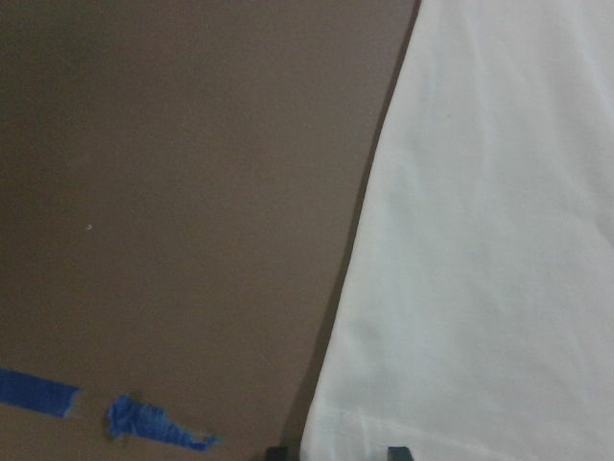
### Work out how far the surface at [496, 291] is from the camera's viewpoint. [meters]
Approximately 0.176m.

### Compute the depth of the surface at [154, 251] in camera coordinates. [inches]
Depth: 6.2in.

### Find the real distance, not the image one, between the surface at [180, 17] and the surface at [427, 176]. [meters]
About 0.113m apart.

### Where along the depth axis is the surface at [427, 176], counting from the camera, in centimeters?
I'd estimate 17.8cm.

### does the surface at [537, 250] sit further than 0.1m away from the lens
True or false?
True

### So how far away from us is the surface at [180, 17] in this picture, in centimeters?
The depth is 17.0cm.

